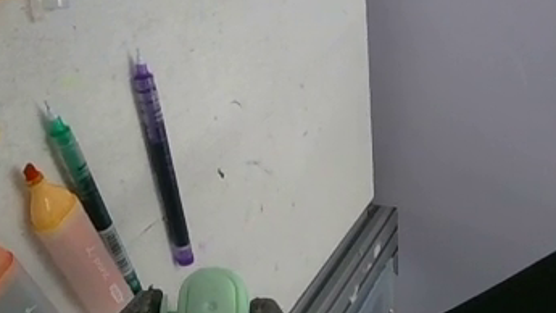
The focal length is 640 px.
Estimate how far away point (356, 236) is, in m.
0.649
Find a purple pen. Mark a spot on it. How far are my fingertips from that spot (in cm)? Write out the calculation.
Where the fingertips would meet: at (208, 309), depth ≈ 14.9 cm
Purple pen: at (158, 160), depth ≈ 32.5 cm
Forward = object depth - fingertip depth = 32.5 - 14.9 = 17.6 cm
Right of the fingertips ≈ -3.2 cm
Down from the fingertips ≈ -5.7 cm
Distance = √(forward² + right² + down²) = √(17.6² + (-3.2)² + (-5.7)²) = 18.8 cm
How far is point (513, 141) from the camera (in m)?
0.607
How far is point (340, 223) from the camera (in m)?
0.588
